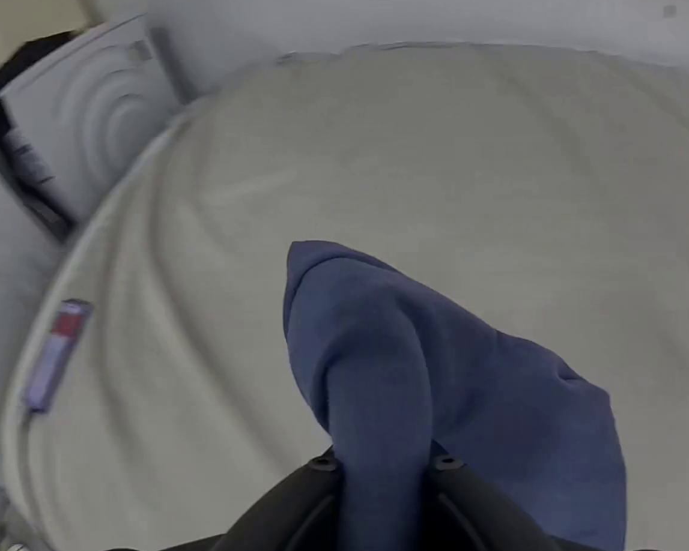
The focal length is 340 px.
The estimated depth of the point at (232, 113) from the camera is 25.8 in.
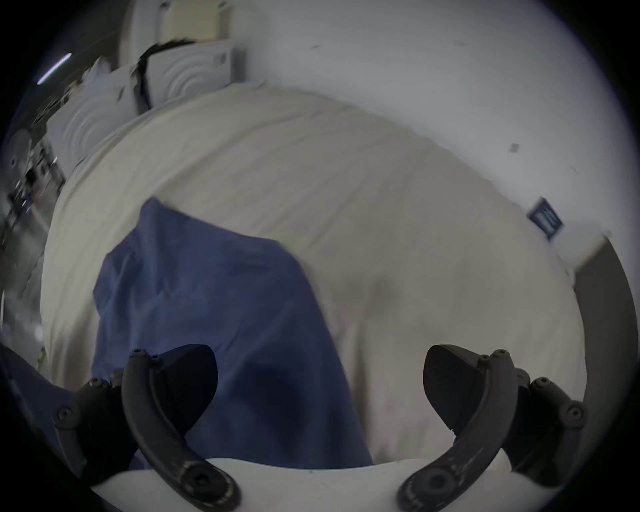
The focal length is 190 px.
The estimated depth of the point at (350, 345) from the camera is 4.7 in.
